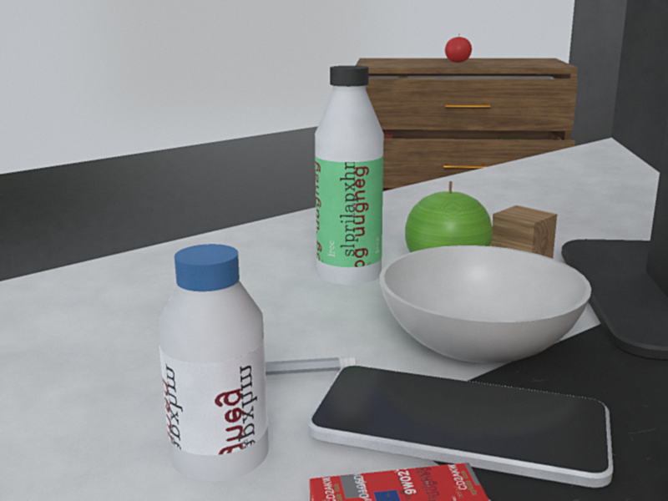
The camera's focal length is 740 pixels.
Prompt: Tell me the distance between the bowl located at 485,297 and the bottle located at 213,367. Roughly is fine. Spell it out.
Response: Twenty-six centimetres.

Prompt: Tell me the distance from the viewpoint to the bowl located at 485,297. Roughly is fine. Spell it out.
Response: Fifty-four centimetres.

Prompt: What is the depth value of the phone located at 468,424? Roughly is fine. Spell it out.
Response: Thirty-nine centimetres.

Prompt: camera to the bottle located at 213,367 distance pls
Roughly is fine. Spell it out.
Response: Thirty-four centimetres.

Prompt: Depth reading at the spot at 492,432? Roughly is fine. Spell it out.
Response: Thirty-eight centimetres.

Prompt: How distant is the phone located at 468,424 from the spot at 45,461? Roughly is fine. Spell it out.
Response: Twenty-two centimetres.

